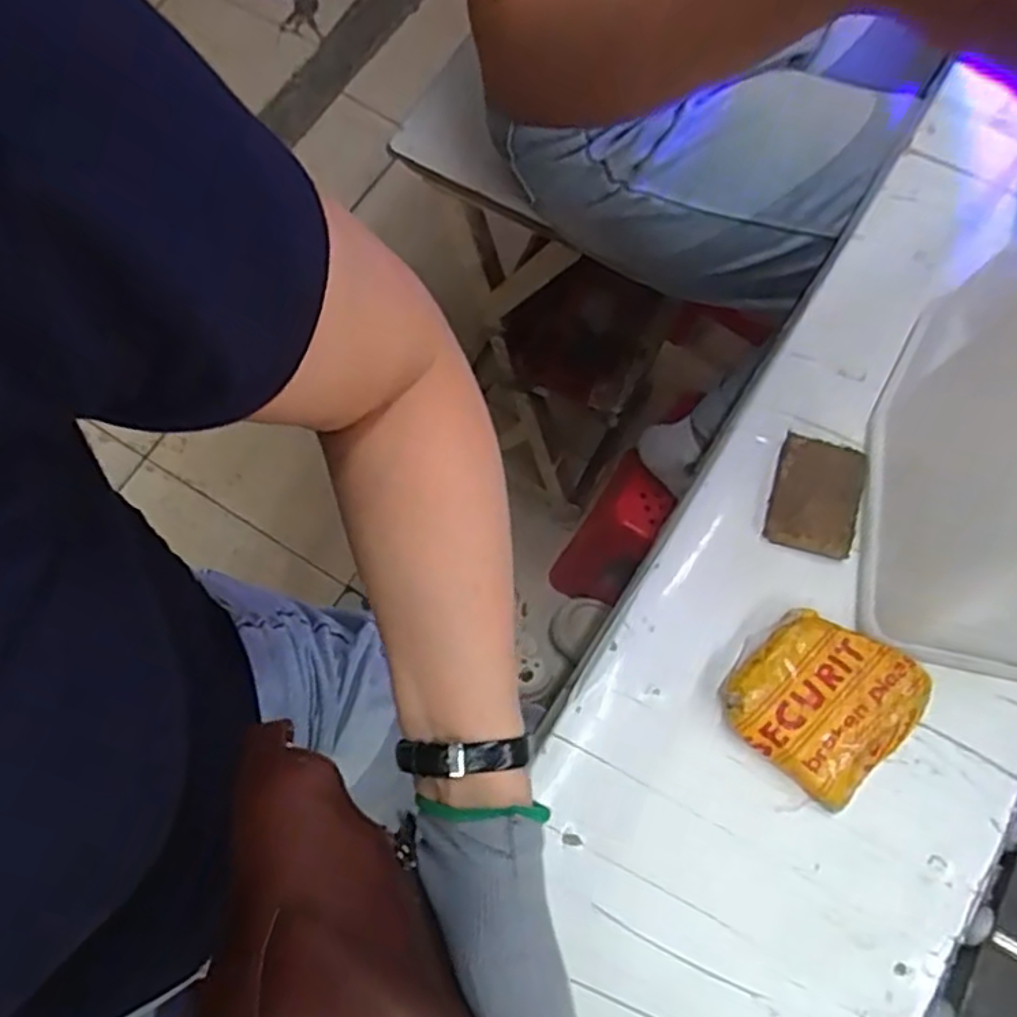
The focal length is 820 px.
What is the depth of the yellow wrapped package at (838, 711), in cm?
44.5
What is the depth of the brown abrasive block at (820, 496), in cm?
48.1
